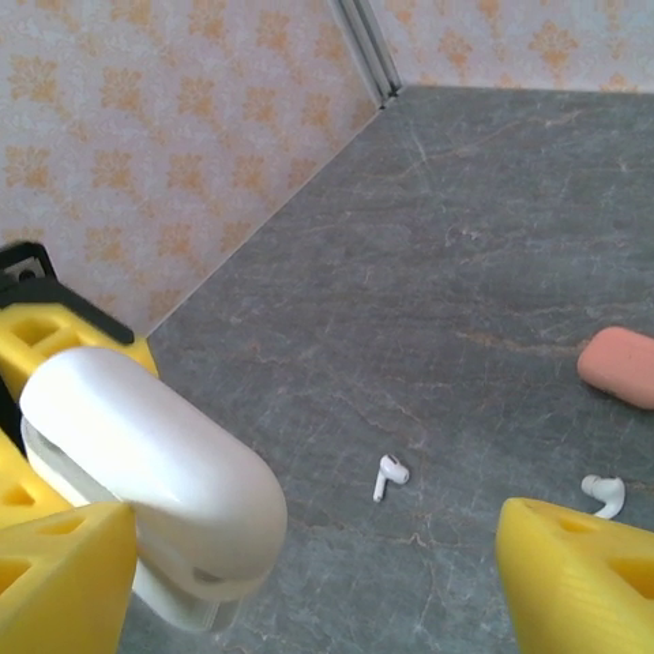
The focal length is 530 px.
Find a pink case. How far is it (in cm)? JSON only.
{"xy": [627, 364], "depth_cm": 33.2}
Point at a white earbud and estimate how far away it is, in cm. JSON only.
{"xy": [608, 491], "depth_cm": 30.0}
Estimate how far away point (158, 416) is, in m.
0.097
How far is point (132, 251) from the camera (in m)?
0.715
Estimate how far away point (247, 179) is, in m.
0.770
